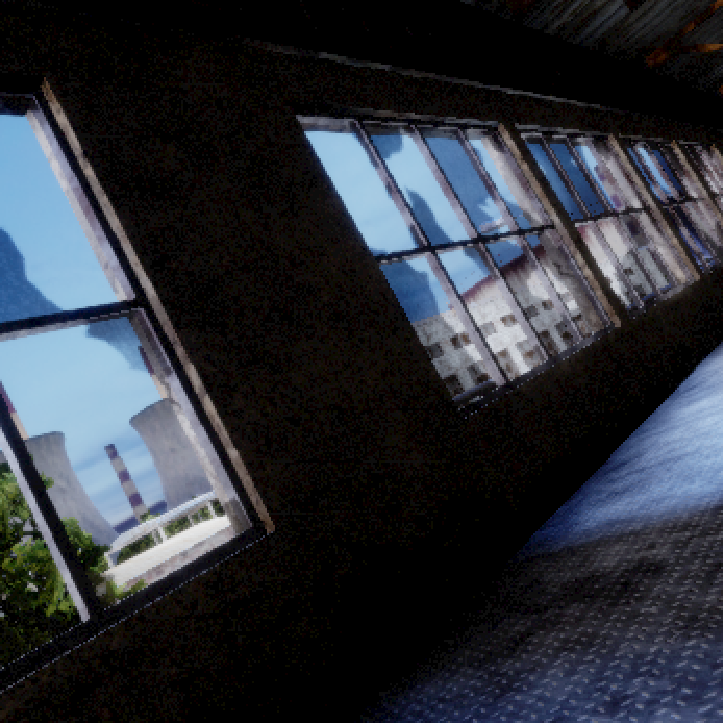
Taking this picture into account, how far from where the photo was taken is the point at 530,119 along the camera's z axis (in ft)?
28.8

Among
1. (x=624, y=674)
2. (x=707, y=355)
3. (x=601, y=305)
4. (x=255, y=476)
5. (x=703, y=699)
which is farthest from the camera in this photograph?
(x=707, y=355)

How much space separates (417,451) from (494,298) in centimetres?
5578

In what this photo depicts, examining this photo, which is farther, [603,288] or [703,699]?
[603,288]

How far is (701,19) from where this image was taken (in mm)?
14617

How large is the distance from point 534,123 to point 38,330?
7465 mm

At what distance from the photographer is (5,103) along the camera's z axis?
3.34 metres

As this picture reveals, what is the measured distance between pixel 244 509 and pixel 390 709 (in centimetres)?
111

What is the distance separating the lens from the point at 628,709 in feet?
6.88

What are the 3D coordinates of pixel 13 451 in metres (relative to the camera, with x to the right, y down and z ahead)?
(-1.39, 0.36, 2.48)

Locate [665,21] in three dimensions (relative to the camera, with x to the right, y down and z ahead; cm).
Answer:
(561, -635, 1398)

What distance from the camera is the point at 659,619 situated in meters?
2.60

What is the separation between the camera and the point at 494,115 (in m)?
7.96

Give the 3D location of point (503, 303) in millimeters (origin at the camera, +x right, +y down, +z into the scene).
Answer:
(11765, -4752, 60139)

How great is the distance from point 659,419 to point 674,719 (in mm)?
5060

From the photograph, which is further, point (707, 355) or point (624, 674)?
point (707, 355)

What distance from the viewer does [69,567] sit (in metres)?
2.43

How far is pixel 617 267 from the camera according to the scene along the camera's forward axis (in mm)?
8882

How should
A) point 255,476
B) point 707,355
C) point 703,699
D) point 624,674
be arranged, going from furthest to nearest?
point 707,355 → point 255,476 → point 624,674 → point 703,699

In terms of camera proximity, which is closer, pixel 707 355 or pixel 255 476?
pixel 255 476

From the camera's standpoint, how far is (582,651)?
262cm

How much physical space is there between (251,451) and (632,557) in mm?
1927

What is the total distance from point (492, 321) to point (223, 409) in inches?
2172
